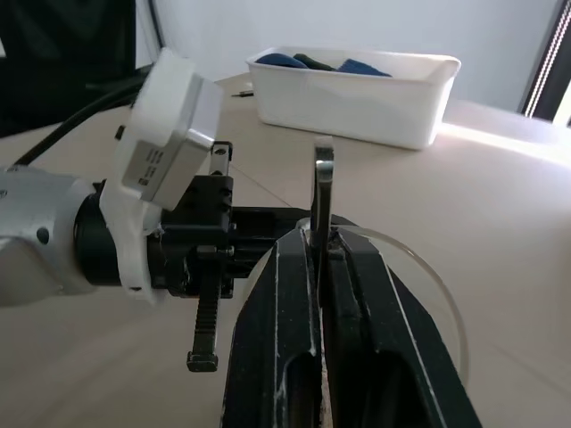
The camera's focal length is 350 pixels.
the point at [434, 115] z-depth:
39.2 centimeters.
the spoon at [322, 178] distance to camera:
7.1 centimeters.
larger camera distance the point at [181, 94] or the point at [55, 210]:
The point at [55, 210].
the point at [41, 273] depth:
16.0 centimeters.
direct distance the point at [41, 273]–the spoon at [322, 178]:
15.2 centimeters.
